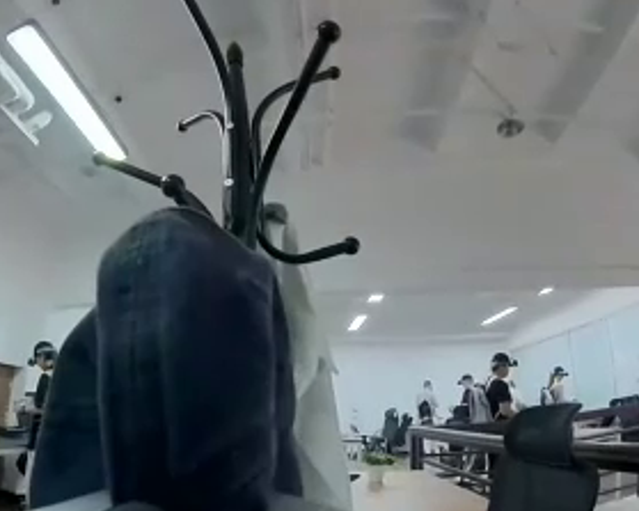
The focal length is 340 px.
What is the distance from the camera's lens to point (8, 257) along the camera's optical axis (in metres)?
2.39

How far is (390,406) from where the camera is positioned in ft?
16.21

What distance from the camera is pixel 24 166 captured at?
2347 mm

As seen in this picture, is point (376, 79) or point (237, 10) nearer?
point (237, 10)

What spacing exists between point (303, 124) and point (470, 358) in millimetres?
4164

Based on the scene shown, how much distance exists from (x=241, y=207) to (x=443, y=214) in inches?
132.16

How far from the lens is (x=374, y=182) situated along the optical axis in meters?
3.56

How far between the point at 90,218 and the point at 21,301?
1.22 m

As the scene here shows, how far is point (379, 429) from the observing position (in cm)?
481.1

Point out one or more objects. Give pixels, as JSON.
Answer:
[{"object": "dark bag", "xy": [186, 379]}]

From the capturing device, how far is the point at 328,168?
3.57m

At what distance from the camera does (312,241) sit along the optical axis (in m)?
3.35

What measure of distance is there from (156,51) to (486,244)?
3191mm

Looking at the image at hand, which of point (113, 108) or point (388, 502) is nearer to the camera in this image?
point (388, 502)

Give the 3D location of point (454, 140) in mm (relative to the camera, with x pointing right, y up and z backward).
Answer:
(1313, 1079, -3476)

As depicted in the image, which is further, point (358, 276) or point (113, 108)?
point (358, 276)

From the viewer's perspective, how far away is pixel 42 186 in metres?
2.66

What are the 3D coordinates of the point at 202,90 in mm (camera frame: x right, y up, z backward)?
(-815, 1313, -2532)
